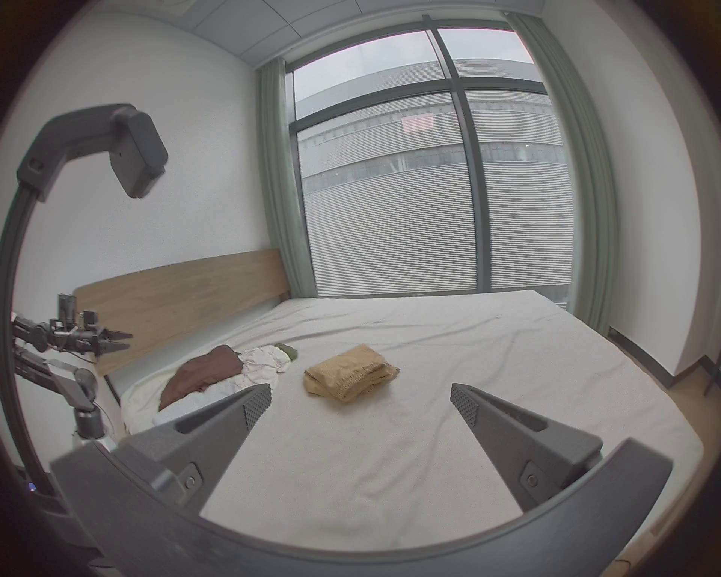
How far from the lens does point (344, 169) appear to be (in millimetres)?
1440

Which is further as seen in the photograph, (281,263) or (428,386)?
(281,263)

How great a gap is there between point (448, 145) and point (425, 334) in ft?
4.423

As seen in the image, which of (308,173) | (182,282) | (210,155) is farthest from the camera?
(308,173)

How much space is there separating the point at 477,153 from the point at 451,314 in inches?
42.46

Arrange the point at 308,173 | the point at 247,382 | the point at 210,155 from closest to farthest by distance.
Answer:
the point at 247,382 → the point at 210,155 → the point at 308,173

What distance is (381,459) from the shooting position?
0.314 metres

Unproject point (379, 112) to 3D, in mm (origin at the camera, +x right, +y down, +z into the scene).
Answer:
(155, -1414, 1225)

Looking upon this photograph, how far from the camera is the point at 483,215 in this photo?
110.4 cm

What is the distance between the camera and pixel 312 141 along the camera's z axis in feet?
4.780

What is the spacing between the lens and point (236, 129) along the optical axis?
1157mm

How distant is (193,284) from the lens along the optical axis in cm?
91.1

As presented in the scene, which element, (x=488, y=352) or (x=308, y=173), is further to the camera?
(x=308, y=173)

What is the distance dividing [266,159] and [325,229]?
0.836 metres

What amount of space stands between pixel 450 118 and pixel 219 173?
5.762 ft

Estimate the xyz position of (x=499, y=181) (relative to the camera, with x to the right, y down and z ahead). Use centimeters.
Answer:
(94.3, -72.8, 103.1)

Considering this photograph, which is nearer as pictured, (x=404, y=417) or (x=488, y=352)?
(x=404, y=417)

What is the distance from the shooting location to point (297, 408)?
48.7 cm

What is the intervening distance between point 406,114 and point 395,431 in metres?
1.871

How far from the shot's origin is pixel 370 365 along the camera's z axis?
531 millimetres

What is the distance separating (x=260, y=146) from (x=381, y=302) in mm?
1758

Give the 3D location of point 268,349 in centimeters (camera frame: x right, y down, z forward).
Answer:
(-39.9, 26.6, 78.3)

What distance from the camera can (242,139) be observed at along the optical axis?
4.060 ft
